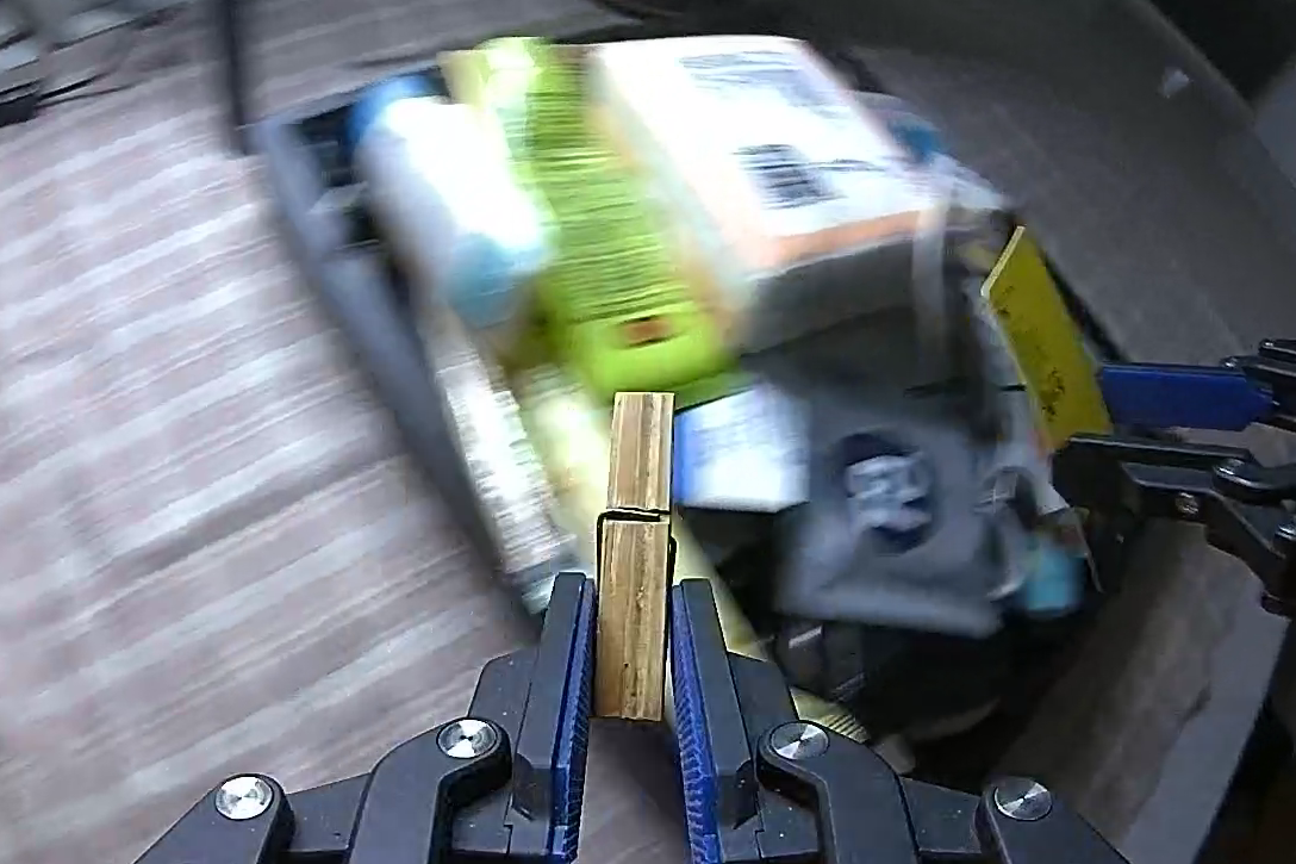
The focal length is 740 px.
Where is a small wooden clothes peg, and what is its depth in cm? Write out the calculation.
Pixel: (635, 545)
Opposite edges: (627, 720), (642, 392)
Apparent span = √((642 - 627)² + (720 - 392)²) = 328 px
Actual span ≈ 5.9 cm
Distance from the camera = focal length × actual span / apparent span = 740 × 5.9 / 328 = 13.3 cm
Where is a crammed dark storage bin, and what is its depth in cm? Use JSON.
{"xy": [341, 259], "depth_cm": 23.8}
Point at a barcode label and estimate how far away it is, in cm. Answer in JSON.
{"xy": [768, 163], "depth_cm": 21.2}
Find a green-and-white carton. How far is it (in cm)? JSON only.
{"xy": [615, 235], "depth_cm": 22.4}
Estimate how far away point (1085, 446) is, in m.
0.18
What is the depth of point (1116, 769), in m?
0.27
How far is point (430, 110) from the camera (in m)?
0.25
